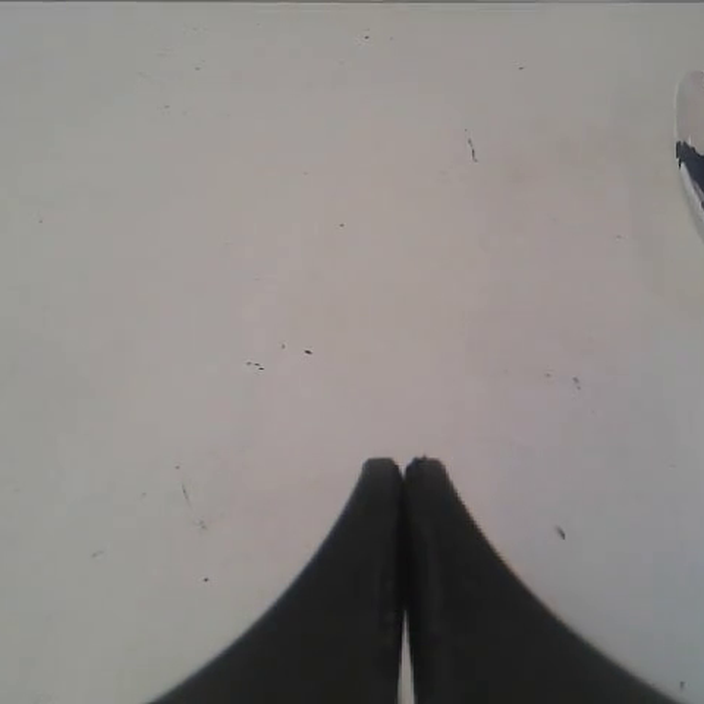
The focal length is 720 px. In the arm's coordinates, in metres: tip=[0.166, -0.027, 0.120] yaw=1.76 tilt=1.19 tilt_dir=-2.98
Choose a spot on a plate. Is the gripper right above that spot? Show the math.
Plate: at (691, 176)
Where the gripper would land: below the image
Error right in the image ≈ 0.183 m
Error up in the image ≈ 0.309 m
Image right, in the arm's axes = (cos(yaw), sin(yaw)) = (cos(1.76), sin(1.76)) = (-0.188, 0.982)
Image up, in the arm's axes = (-sin(yaw), cos(yaw)) = (-0.982, -0.188)
Move = error right · image right + error up · image up = 0.183 · (-0.188, 0.982) + 0.309 · (-0.982, -0.188) = (-0.338, 0.122) m
New position = tip + move = (0.166, -0.027) + (-0.338, 0.122) = (-0.172, 0.095) m
Length of the move = √((-0.338)² + 0.122²) = 0.359 m
Lined up (within 0.02 m)? 0.359 ≥ 0.02, so no
